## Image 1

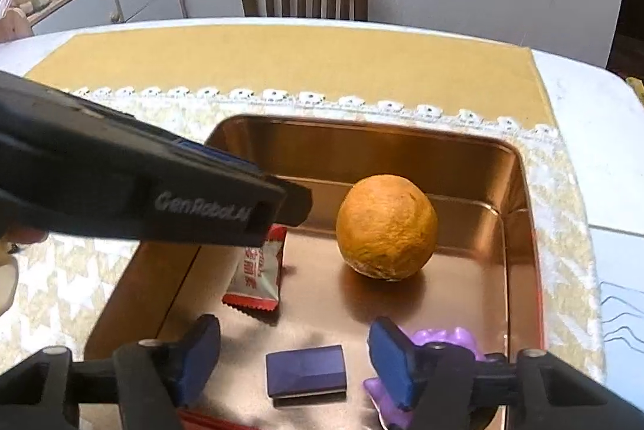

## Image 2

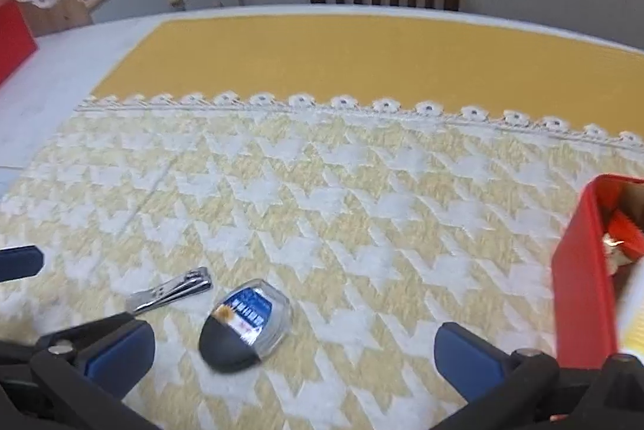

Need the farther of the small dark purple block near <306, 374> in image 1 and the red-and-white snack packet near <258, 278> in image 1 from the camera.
the red-and-white snack packet
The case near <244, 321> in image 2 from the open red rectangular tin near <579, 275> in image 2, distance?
~17.0cm
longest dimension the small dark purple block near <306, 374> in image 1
~3.6cm
